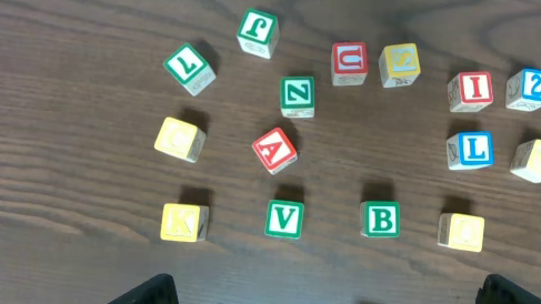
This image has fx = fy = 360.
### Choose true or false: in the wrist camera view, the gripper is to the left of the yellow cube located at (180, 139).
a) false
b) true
a)

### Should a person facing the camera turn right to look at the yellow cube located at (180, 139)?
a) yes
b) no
a)

